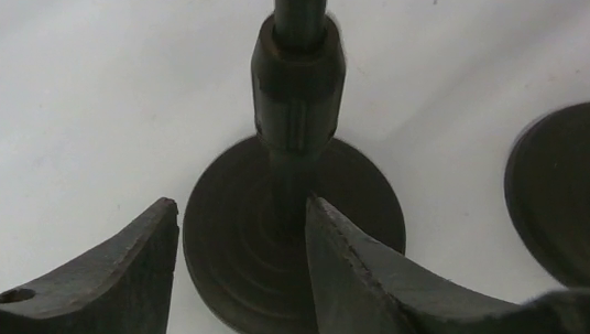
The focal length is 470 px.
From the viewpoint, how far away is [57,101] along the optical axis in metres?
0.277

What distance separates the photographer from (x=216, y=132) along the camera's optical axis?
0.269m

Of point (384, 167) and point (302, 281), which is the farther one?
point (384, 167)

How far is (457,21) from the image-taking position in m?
0.305

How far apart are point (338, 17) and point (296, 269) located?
16.8 centimetres

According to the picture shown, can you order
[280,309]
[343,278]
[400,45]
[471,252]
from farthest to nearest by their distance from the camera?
[400,45]
[471,252]
[280,309]
[343,278]

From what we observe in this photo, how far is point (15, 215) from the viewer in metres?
0.246

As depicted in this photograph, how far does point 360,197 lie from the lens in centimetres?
23.8

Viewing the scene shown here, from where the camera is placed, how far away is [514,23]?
304 millimetres

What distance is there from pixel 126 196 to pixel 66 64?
0.347ft

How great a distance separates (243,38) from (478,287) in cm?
19.3

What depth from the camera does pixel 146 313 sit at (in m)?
0.099

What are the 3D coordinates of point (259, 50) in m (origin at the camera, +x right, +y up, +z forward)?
(-0.009, 0.028, 0.112)

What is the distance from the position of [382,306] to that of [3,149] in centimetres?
26.8

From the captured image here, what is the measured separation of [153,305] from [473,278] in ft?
0.577

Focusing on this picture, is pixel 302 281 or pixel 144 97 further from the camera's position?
pixel 144 97

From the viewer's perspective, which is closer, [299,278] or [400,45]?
[299,278]

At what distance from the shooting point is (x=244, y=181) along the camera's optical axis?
24.0 centimetres

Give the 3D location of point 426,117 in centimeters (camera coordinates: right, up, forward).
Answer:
(7.3, 2.8, 27.5)

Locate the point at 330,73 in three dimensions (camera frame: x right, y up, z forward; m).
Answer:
(0.008, 0.022, 0.112)

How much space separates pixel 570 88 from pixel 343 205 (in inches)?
6.06

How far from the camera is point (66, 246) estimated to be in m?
0.239

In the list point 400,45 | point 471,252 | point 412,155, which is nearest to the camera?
point 471,252
